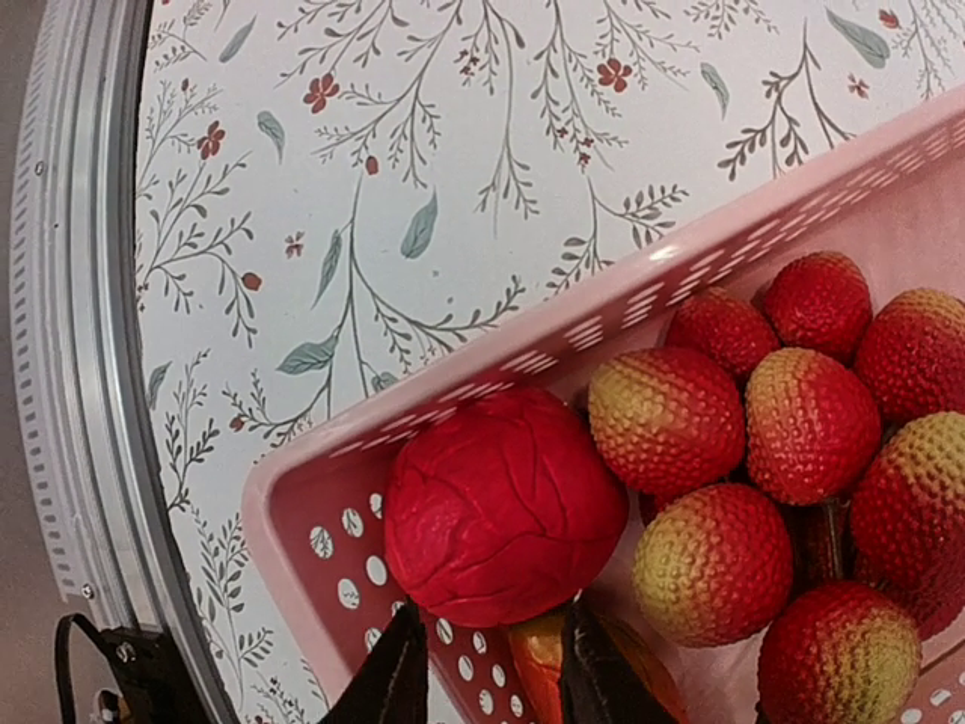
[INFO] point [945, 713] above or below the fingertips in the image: below
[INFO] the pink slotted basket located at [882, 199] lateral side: right
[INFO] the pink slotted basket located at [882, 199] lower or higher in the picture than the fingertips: higher
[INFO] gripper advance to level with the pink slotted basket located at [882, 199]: 9.3 centimetres
